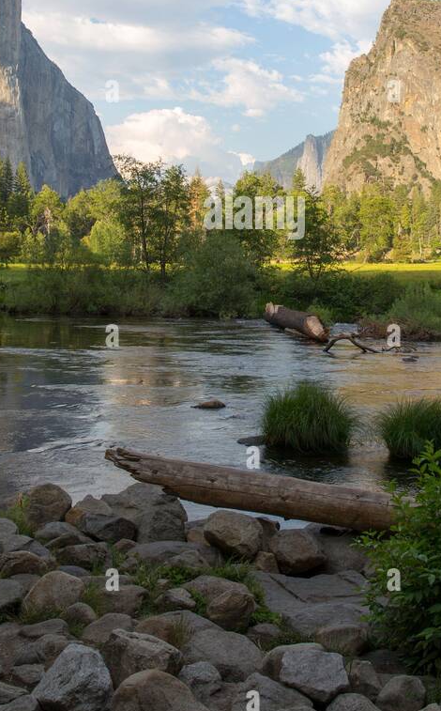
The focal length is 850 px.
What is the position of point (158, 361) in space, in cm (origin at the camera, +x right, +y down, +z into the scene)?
(-214, 16, 2962)

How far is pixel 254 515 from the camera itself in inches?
465

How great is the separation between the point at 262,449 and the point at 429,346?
68.9ft

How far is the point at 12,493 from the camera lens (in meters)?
12.8

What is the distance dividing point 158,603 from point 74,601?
0.71 m

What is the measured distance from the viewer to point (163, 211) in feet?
208

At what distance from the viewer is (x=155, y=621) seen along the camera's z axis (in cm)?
675

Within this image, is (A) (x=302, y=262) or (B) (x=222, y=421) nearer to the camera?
(B) (x=222, y=421)

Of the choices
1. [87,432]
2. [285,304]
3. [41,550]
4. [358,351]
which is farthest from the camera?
[285,304]

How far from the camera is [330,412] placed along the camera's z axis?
15904mm

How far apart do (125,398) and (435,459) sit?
15027 mm

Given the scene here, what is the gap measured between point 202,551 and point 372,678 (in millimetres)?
3455

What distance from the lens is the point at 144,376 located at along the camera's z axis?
25.6 metres

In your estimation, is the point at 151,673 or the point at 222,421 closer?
the point at 151,673

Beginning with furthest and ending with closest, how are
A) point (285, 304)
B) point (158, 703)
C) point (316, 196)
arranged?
point (316, 196) → point (285, 304) → point (158, 703)

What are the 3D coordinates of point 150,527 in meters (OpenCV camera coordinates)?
(-0.79, 1.93, 10.01)

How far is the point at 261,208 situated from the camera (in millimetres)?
73005

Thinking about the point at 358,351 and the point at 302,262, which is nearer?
the point at 358,351

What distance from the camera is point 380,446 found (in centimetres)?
1578

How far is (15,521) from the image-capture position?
10068mm

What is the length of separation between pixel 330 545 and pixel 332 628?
11.5 feet

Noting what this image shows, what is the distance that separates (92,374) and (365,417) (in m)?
10.6

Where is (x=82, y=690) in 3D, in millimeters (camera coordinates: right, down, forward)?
(-843, 2036, 5526)
